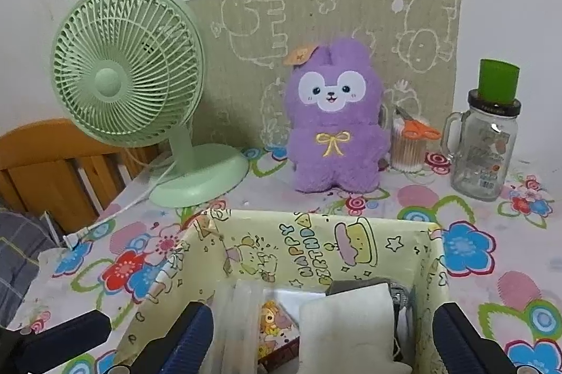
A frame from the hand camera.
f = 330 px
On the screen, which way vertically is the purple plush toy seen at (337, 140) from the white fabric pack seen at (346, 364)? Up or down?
up
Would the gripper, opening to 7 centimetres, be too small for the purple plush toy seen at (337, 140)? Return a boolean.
true
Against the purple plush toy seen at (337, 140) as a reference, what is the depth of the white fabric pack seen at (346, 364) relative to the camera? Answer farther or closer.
closer
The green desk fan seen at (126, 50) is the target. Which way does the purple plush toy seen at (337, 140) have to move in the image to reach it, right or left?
left
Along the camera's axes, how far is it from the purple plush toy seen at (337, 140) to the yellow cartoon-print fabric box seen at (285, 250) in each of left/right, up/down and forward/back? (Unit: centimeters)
left: 5.1 centimetres / down: 12.6 centimetres / back: 13.8 centimetres
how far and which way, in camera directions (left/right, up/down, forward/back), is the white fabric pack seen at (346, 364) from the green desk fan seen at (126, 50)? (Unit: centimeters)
right: 22.2 centimetres / down: 26.9 centimetres / back: 8.0 centimetres
